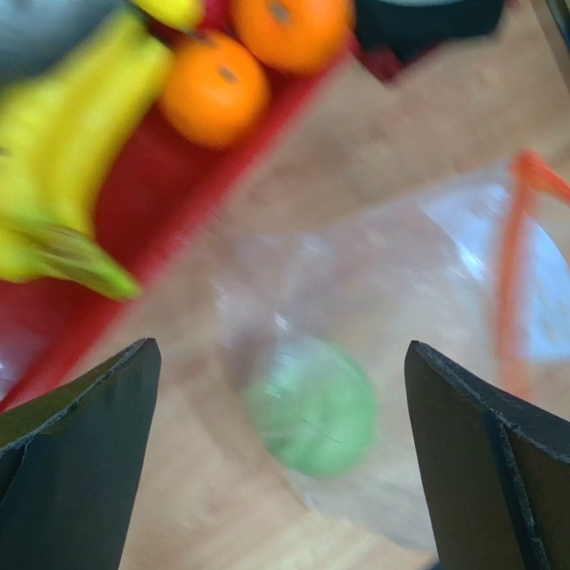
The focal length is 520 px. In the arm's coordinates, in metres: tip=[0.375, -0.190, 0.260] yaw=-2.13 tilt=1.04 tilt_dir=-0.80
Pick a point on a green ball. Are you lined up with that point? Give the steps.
Green ball: at (328, 438)
Where the gripper would land if lowered vertically: (159, 352)
Offset right in the picture ≈ 0.121 m
Offset up in the picture ≈ -0.063 m
Picture right, in the arm's axes = (cos(yaw), sin(yaw)) = (cos(-2.13), sin(-2.13)) = (-0.531, -0.848)
Picture up, in the arm's axes = (-sin(yaw), cos(yaw)) = (0.848, -0.531)
Move = offset right · picture right + offset up · picture up = 0.121 · (-0.531, -0.848) + (-0.063) · (0.848, -0.531) = (-0.118, -0.069) m
Goal = tip + move = (0.375, -0.190) + (-0.118, -0.069) = (0.257, -0.259) m
Distance to move = √((-0.118)² + (-0.069)²) = 0.137 m
Lined up (within 0.02 m)? 0.137 ≥ 0.02, so no
